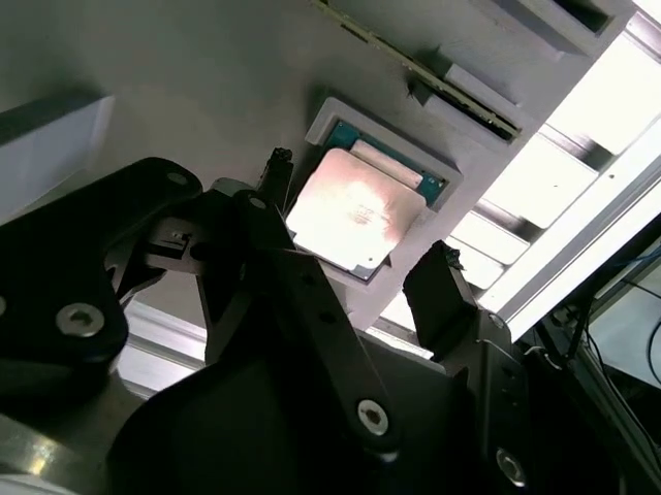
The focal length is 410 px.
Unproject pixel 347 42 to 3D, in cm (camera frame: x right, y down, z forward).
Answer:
(0.6, -6.8, 13.7)

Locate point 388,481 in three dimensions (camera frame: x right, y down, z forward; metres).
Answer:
(0.009, 0.035, 0.060)

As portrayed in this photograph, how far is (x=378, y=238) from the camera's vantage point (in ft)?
0.527

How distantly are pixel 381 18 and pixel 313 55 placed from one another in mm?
25

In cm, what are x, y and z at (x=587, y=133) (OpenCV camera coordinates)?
(10.1, -4.4, 15.9)

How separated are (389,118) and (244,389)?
11.5cm

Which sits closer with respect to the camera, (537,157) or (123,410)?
(123,410)

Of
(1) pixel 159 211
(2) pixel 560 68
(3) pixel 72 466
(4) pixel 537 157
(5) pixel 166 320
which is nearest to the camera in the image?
(3) pixel 72 466

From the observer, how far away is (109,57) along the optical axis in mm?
142

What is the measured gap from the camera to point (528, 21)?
0.122 metres

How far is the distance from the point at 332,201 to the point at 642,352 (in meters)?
1.440

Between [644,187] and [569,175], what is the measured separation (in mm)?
33

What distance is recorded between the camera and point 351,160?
14.4 cm

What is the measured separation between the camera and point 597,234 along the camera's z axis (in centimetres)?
18.3

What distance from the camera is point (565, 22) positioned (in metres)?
0.112

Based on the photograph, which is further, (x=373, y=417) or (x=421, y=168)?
(x=421, y=168)

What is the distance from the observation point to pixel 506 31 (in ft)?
0.439

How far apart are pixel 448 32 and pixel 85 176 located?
149mm

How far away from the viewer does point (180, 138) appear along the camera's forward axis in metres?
0.157

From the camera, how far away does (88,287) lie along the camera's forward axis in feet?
0.219

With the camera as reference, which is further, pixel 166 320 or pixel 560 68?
pixel 166 320

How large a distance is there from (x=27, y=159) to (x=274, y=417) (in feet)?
0.356

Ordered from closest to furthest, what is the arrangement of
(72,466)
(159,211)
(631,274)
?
(72,466) → (159,211) → (631,274)
